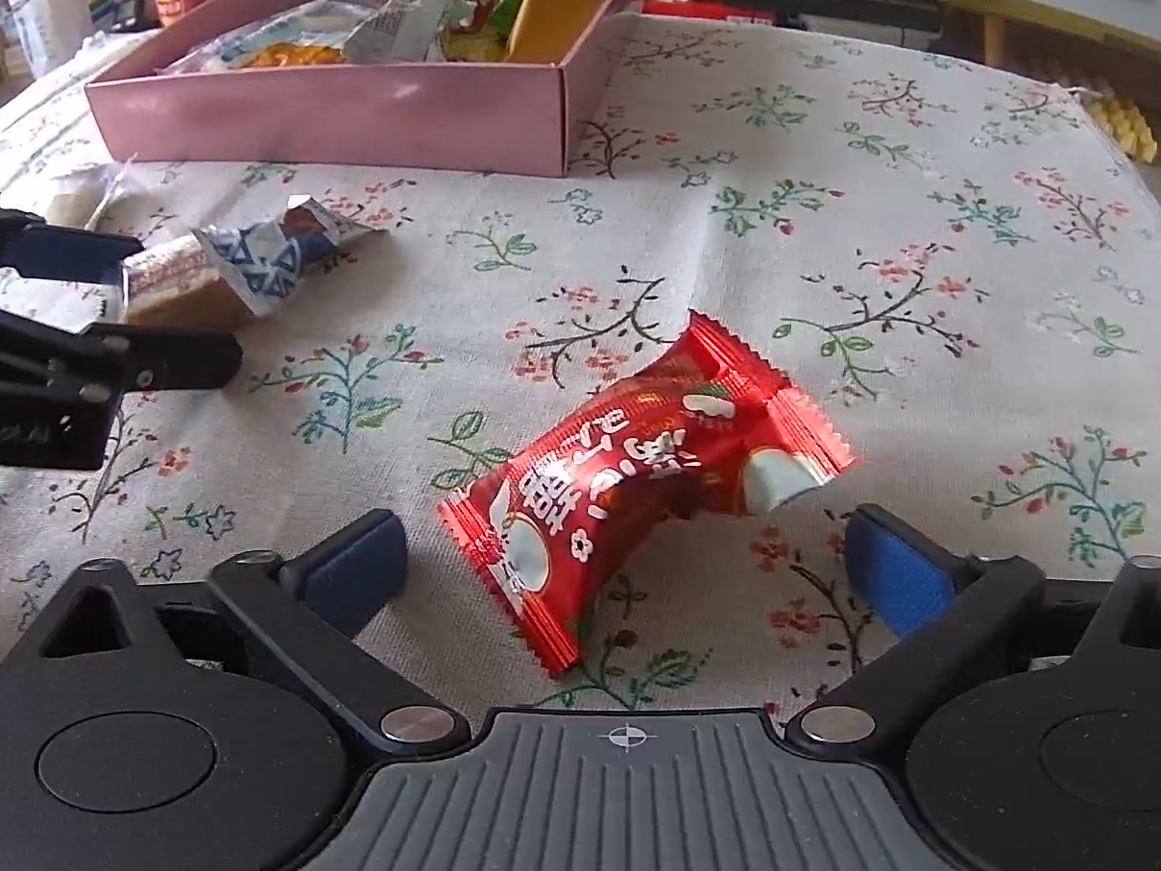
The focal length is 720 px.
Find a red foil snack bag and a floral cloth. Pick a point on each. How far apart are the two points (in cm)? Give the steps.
Red foil snack bag: pixel (705, 431), depth ≈ 13.6 cm
Floral cloth: pixel (924, 236), depth ≈ 23.8 cm
Gap in the image plane ≈ 10.5 cm
Depth gap = 23.8 - 13.6 = 10.2 cm
Distance = √(gap in the image plane² + depth gap²) = √(10.5² + 10.2²) = 14.6 cm
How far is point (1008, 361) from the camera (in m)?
0.192
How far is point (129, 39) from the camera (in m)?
0.459
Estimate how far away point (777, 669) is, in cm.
13.1
